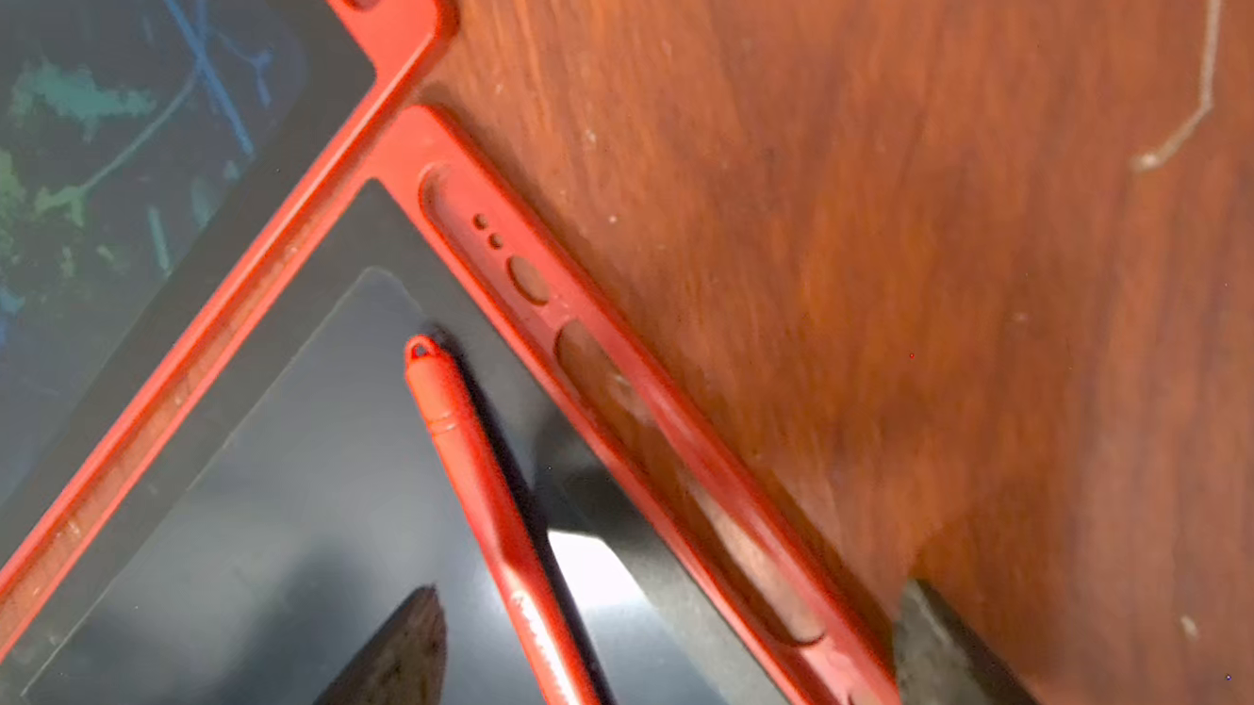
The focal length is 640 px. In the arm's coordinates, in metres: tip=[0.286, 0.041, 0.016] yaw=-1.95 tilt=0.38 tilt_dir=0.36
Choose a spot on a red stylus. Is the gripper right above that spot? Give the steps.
Red stylus: at (519, 570)
Where the gripper would land: (693, 598)
Gap right in the image ≈ -0.029 m
Gap up in the image ≈ 0.002 m
Image right, in the arm's axes = (cos(yaw), sin(yaw)) = (cos(-1.95), sin(-1.95)) = (-0.370, -0.929)
Image up, in the arm's axes = (-sin(yaw), cos(yaw)) = (0.929, -0.370)
Move = gap right * image right + gap up * image up = -0.029 * (-0.370, -0.929) + 0.002 * (0.929, -0.370) = (0.013, 0.026) m
New position = tip + move = (0.286, 0.041) + (0.013, 0.026) = (0.299, 0.067) m
Distance to move = sqrt(0.013^2 + 0.026^2) = 0.029 m
Lined up (within 0.02 m)? 0.029 >= 0.02, so no
